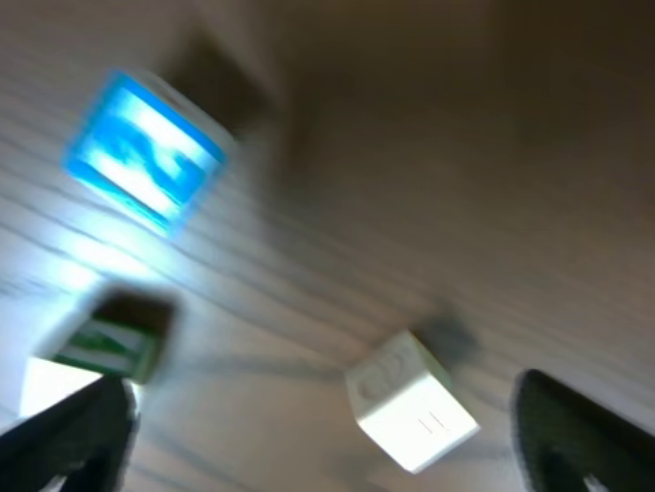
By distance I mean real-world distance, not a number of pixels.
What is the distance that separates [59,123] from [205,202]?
0.05 m

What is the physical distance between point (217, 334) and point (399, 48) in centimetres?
11.8

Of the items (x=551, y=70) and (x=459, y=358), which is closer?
(x=551, y=70)

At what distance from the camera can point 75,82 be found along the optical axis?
0.13 m

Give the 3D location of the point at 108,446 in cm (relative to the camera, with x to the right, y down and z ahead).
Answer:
(-4.4, 4.0, 8.6)

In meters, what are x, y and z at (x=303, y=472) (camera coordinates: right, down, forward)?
(-0.011, 0.098, 0.193)

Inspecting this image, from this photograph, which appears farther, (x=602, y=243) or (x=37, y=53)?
(x=602, y=243)

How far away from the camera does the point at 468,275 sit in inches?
6.64

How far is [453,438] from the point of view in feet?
0.51

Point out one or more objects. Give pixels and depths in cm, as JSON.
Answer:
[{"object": "green-edged block", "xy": [89, 362], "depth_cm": 13.6}, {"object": "white block", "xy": [414, 397], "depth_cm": 14.8}]

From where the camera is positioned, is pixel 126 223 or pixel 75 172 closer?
pixel 75 172

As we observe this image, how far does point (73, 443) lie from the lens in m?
0.07

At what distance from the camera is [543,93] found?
0.15 m

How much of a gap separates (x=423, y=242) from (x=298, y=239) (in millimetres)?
46

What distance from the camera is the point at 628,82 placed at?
0.15 m

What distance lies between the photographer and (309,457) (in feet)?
0.62

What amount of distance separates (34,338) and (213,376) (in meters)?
0.07

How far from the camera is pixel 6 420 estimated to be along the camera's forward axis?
169mm
